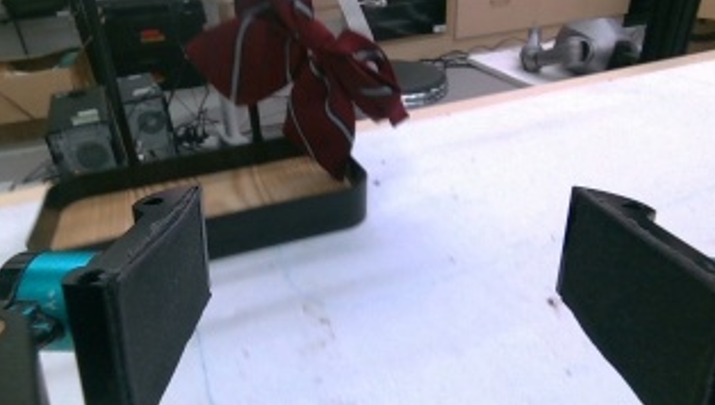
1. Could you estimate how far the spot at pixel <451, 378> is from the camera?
22 centimeters
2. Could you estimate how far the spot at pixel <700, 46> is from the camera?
187 centimeters
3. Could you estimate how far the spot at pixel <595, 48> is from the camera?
228 centimeters
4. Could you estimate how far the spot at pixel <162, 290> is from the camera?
8 centimeters
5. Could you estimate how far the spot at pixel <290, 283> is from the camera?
28 centimeters
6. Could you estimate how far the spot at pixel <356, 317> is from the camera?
25 centimeters
